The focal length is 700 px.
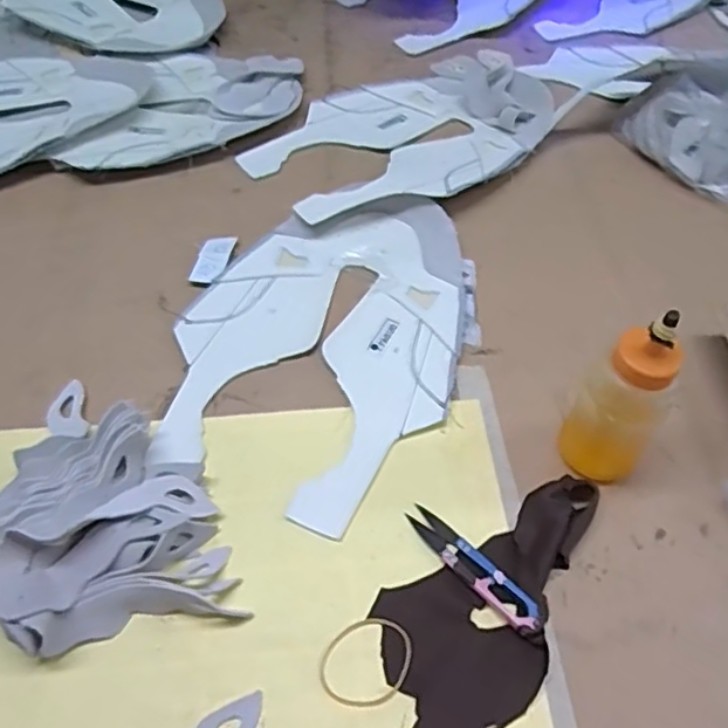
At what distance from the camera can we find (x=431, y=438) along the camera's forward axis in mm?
465

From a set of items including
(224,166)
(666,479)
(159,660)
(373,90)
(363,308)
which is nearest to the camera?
(159,660)

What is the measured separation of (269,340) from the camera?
0.508 m

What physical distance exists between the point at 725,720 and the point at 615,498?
131mm

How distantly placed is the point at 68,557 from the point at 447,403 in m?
0.252

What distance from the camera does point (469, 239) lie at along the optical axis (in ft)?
1.871

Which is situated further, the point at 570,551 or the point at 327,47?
the point at 327,47

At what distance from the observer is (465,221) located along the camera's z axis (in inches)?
22.79

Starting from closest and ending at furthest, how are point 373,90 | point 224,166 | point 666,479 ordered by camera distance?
point 666,479 < point 224,166 < point 373,90

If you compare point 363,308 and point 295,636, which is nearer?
point 295,636

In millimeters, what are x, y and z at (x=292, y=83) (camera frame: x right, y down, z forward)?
(-70, -271, 675)

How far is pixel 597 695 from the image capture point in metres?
0.377

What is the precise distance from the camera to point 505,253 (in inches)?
22.45

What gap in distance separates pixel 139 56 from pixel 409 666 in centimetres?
61.5

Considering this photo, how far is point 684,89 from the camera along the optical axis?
0.610m

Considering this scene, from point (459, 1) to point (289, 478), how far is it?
61.0cm

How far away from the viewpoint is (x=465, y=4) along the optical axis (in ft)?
2.573

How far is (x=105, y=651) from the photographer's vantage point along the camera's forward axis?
38.4cm

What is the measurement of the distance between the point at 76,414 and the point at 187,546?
126 millimetres

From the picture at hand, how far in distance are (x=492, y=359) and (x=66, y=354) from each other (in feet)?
1.013

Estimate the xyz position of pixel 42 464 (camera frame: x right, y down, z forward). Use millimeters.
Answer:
(-194, 61, 422)

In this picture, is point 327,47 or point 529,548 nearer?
point 529,548

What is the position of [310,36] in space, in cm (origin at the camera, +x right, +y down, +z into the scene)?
(-5.7, -34.8, 74.2)
